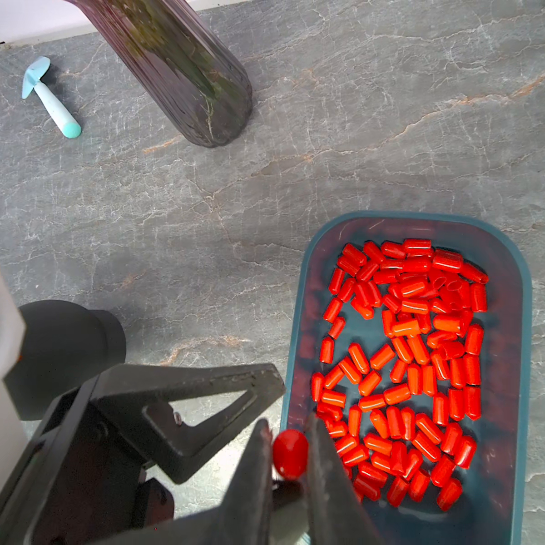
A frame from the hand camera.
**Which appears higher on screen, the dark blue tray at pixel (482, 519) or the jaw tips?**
the jaw tips

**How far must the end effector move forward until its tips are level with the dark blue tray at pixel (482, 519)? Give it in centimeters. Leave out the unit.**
6.7

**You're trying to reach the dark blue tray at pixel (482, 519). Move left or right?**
right

